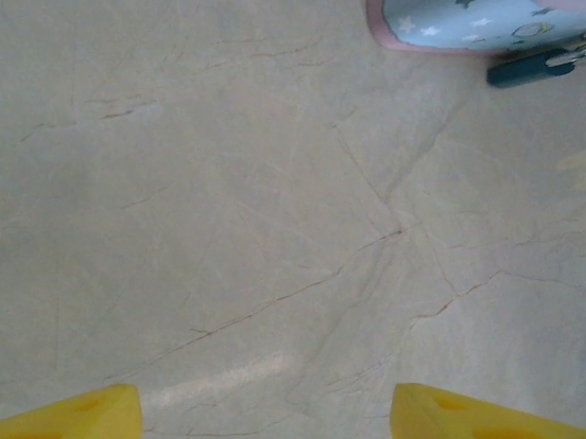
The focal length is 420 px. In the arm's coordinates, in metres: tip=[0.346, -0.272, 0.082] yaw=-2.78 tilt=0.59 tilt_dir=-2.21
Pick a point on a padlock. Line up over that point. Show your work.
Padlock: pixel (530, 70)
Spot straight below the gripper: (178, 326)
Error right in the image ≈ 0.153 m
Error up in the image ≈ 0.097 m
Image right, in the arm's axes = (cos(yaw), sin(yaw)) = (cos(-2.78), sin(-2.78)) = (-0.935, -0.354)
Image up, in the arm's axes = (-sin(yaw), cos(yaw)) = (0.354, -0.935)
Move = error right · image right + error up · image up = 0.153 · (-0.935, -0.354) + 0.097 · (0.354, -0.935) = (-0.109, -0.145) m
Goal = tip + move = (0.346, -0.272) + (-0.109, -0.145) = (0.237, -0.417) m
Distance to move = √((-0.109)² + (-0.145)²) = 0.181 m
Lined up before the move (within 0.02 m)? 0.181 ≥ 0.02, so no
